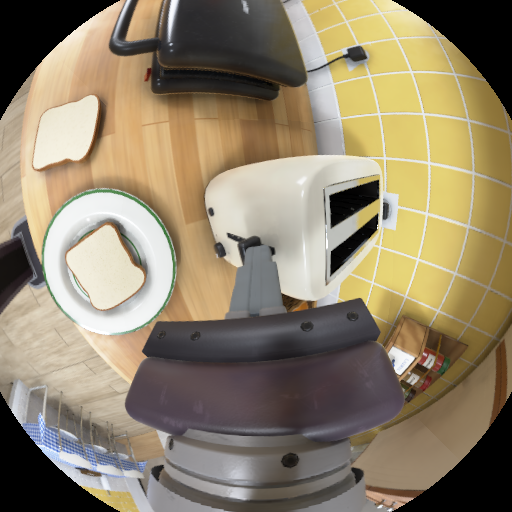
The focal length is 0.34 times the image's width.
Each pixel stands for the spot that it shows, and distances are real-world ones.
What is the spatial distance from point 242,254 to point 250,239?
0.015m

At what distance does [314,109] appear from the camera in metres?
0.321

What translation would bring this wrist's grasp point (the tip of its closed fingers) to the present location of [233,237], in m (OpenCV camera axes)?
(-0.031, -0.026, 0.057)

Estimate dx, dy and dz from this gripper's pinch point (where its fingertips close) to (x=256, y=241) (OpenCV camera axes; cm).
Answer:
(-0.3, -1.6, -0.1)

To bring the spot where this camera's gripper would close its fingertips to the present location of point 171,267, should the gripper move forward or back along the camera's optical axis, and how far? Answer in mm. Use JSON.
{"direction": "forward", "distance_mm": 91}

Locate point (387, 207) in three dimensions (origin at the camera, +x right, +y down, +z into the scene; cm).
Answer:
(26.9, -9.9, 27.7)

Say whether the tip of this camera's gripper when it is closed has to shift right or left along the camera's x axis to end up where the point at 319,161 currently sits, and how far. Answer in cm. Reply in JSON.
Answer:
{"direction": "right", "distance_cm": 5.1}

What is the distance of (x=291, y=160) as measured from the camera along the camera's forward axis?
14.3 centimetres

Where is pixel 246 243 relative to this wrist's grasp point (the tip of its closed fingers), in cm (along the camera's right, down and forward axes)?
(-1.2, -1.4, -0.5)

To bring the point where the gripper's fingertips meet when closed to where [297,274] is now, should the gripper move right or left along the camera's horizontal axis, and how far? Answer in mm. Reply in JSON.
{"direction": "right", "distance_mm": 34}

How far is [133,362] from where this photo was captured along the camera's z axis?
0.815 feet

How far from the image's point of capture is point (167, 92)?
14.4cm

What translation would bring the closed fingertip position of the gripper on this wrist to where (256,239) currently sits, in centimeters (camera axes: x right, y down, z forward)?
(-0.3, -1.8, -0.1)

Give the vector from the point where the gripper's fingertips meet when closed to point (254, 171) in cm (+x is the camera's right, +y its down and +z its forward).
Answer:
(-0.5, -8.8, 0.8)

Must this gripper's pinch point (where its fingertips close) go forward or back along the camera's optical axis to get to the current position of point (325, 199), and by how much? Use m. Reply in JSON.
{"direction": "back", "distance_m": 0.019}

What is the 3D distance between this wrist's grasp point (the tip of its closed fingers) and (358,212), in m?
0.136

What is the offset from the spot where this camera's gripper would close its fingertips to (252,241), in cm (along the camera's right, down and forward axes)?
(-0.7, -1.6, -0.3)

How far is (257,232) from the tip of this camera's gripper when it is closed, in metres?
0.031

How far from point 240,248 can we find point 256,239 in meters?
0.016
